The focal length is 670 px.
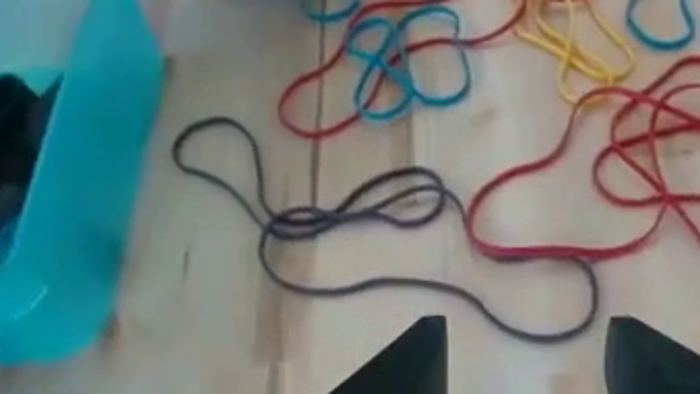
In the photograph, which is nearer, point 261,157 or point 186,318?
point 186,318

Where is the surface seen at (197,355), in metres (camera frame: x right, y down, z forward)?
(-0.058, 0.062, 0.272)

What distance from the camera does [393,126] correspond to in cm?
31.3

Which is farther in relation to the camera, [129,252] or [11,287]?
[129,252]

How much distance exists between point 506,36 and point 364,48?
0.072 meters

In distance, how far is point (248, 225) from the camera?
0.301 m

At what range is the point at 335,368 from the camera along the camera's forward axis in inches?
10.04

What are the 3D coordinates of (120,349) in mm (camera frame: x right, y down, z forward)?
(-89, 61, 281)

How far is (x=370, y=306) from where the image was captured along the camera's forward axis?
0.266m

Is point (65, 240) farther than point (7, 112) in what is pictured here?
No

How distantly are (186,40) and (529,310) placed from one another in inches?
9.28

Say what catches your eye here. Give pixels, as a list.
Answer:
- grey band [350,215]

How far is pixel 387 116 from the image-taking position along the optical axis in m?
0.315

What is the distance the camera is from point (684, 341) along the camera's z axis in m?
0.227

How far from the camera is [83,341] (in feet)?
0.921

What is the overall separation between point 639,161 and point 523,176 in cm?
5.0

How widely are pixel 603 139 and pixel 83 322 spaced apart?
22.5cm

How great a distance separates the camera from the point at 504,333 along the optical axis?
24.6 centimetres
